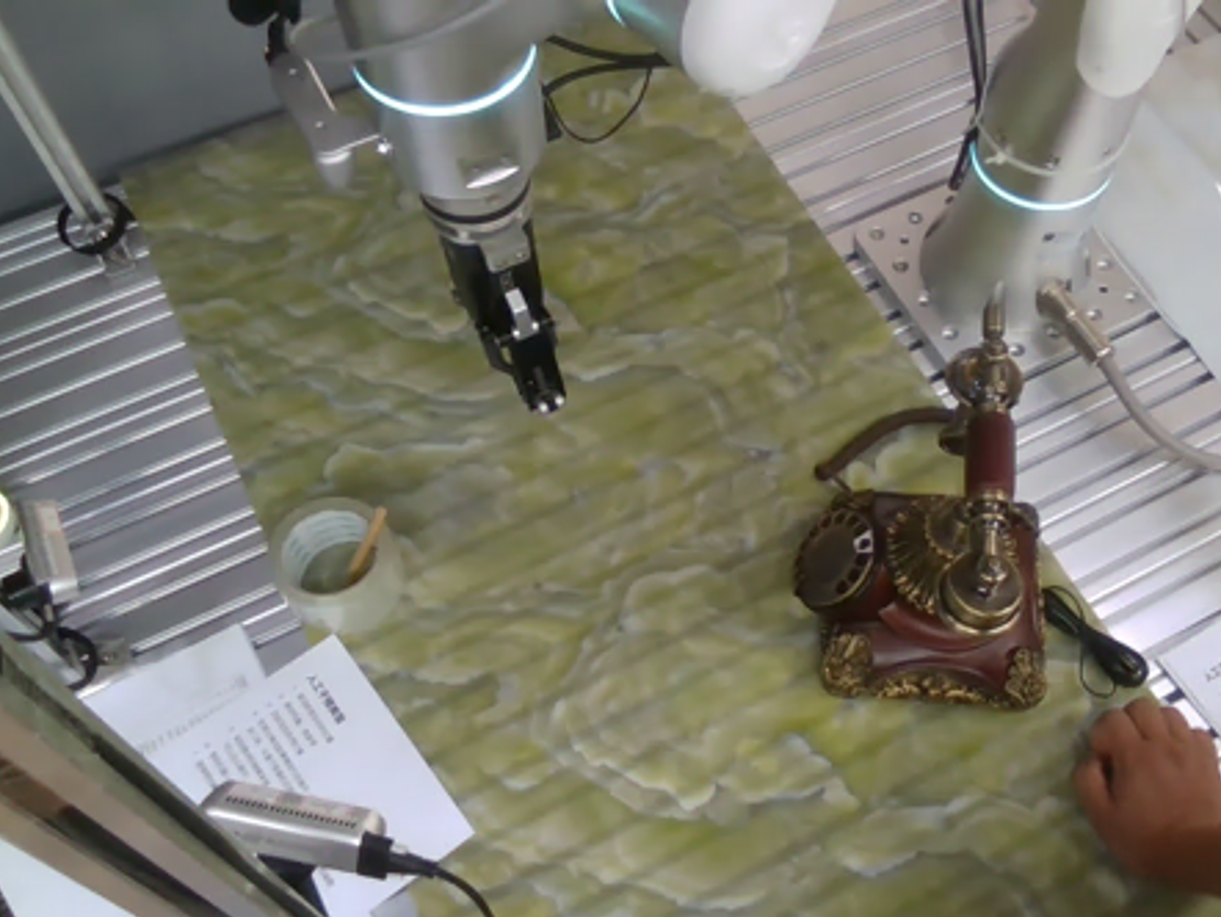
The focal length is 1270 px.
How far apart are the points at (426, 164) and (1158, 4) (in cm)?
53.1
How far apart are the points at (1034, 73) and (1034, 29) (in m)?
0.033
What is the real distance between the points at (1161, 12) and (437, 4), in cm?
54.6
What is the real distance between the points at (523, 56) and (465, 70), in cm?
4.1
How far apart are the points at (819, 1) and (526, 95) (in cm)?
18.0
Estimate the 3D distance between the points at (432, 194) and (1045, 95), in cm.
50.3
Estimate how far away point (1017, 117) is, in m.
1.022
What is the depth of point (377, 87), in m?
0.681
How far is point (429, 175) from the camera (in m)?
0.730
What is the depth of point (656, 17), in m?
0.639
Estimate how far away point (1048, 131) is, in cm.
101.4
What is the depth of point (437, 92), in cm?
67.1
